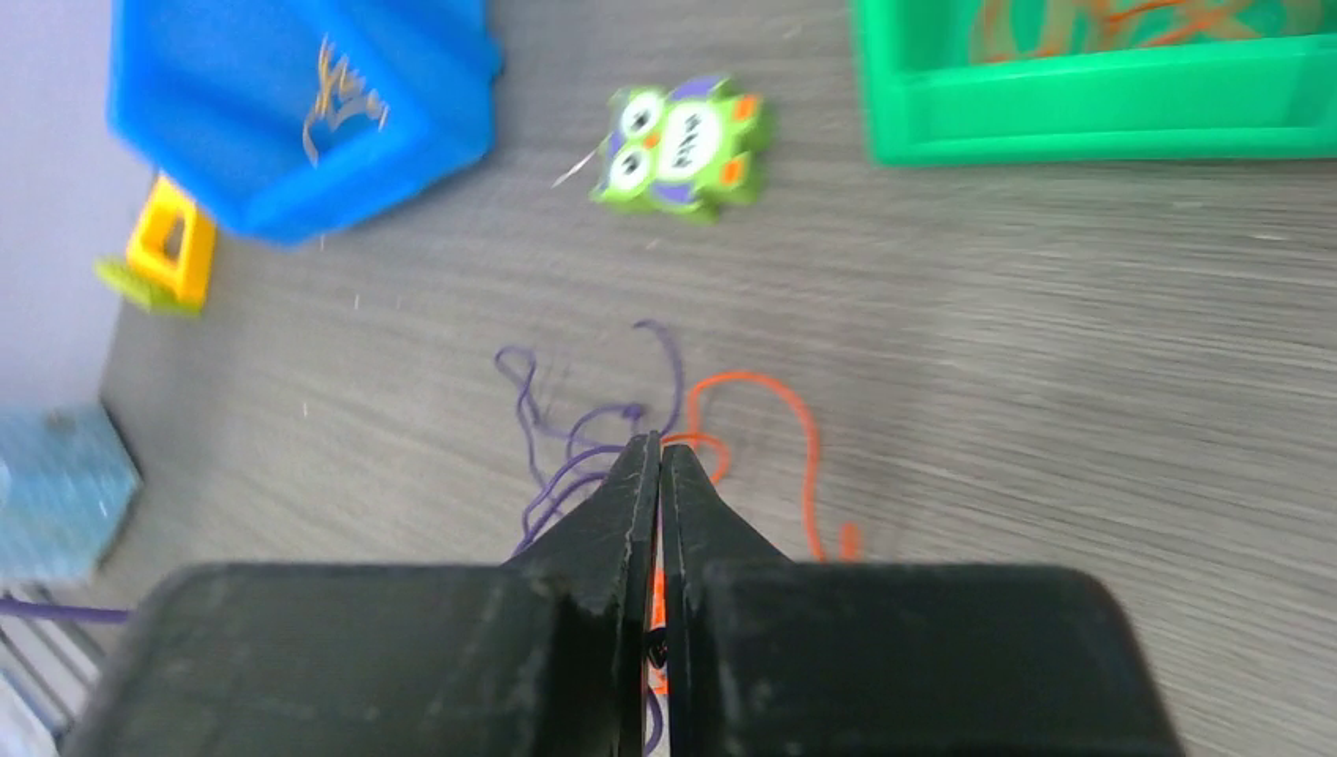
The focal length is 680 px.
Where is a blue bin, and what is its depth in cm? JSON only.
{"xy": [303, 106], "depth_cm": 39.8}
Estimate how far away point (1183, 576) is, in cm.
19.0
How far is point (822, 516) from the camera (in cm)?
24.3
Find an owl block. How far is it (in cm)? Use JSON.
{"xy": [685, 142], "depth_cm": 26.9}
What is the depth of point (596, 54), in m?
0.322
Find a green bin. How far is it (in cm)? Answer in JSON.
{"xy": [1205, 98], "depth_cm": 16.9}
